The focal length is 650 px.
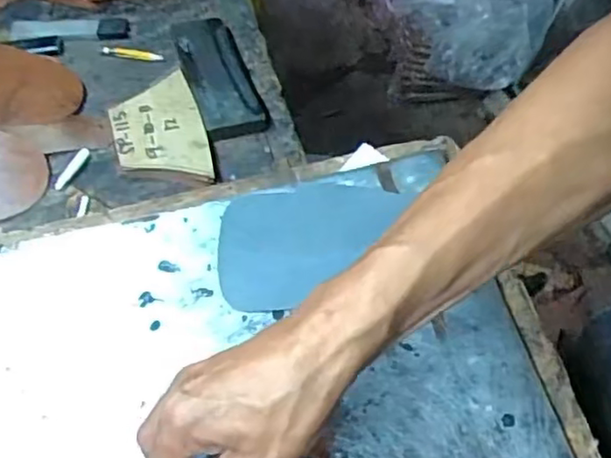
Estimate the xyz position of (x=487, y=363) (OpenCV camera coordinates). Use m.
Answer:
(0.114, 0.085, 0.411)

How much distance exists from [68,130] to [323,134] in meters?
1.34

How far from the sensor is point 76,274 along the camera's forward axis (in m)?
0.46

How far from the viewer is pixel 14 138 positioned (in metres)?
0.54

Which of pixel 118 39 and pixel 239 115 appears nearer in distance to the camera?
pixel 239 115

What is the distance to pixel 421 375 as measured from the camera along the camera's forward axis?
41.0 centimetres

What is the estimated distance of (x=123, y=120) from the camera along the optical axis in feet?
1.81

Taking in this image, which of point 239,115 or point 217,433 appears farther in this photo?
point 239,115

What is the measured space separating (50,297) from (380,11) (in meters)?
1.68

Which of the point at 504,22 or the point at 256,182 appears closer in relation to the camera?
the point at 256,182

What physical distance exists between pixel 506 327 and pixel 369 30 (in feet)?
5.42

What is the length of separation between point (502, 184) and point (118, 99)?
39.0 centimetres

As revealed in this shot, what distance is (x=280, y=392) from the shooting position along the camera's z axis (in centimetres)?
29.9

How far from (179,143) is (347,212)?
16.1cm

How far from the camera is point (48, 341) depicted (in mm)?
433

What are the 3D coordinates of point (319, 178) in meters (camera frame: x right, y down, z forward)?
(0.010, -0.038, 0.488)

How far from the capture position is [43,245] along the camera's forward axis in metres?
0.47

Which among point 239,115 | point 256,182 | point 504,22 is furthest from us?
point 504,22

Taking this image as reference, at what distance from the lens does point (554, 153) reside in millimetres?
309

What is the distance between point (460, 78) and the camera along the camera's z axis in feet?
5.30

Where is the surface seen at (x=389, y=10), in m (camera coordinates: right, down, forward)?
(0.237, -0.616, 1.830)

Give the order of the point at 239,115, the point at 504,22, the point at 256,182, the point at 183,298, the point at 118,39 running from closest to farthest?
the point at 183,298 < the point at 256,182 < the point at 239,115 < the point at 118,39 < the point at 504,22
